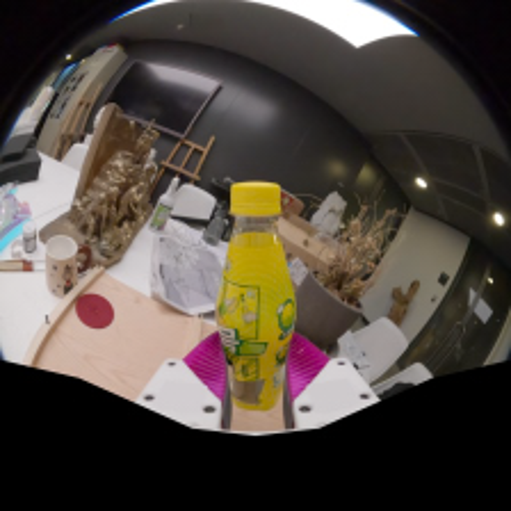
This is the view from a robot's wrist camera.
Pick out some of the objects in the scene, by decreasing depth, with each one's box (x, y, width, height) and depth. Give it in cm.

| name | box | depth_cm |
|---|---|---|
| gold sculpture | [388, 281, 32, 45] | 260.9 |
| crumpled white plastic bag | [310, 192, 37, 43] | 224.0 |
| small wooden ladder | [162, 137, 52, 45] | 207.2 |
| white chair | [171, 185, 46, 36] | 163.9 |
| white chair | [351, 317, 57, 66] | 113.2 |
| gray planter | [294, 271, 66, 78] | 51.3 |
| gold sculpture | [68, 125, 92, 135] | 50.2 |

